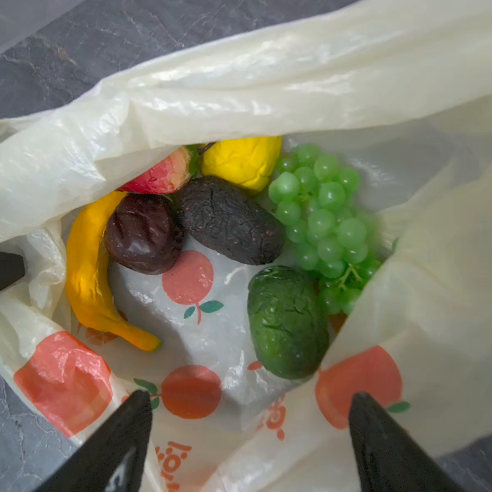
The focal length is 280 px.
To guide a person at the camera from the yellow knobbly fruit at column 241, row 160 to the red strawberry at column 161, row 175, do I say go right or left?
left

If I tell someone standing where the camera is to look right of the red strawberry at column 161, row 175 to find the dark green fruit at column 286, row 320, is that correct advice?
yes

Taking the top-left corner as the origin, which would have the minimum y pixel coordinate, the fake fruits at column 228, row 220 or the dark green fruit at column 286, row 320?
the fake fruits

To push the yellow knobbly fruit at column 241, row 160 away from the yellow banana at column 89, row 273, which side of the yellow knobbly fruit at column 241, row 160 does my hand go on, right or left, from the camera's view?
left

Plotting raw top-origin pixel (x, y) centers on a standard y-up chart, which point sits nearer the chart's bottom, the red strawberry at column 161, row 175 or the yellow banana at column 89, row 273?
the red strawberry

